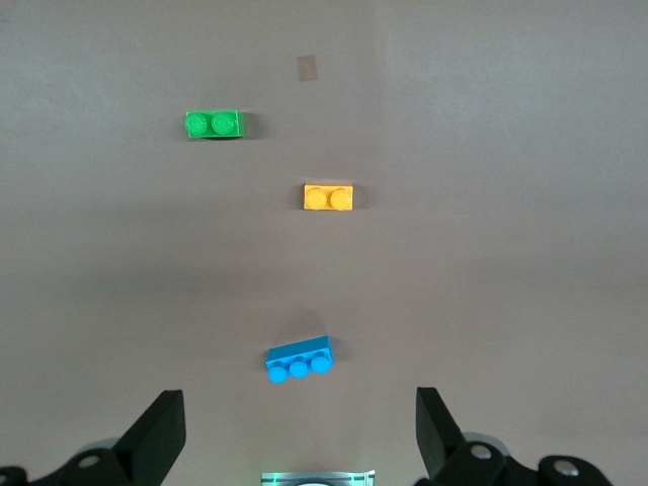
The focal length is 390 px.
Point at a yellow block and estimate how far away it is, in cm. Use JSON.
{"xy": [329, 197], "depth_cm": 50.6}
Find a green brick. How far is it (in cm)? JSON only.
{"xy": [215, 124], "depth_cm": 46.5}
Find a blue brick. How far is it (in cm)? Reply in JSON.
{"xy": [301, 358], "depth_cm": 56.8}
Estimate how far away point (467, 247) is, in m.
0.568
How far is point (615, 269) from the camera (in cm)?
57.9
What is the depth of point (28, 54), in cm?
48.7
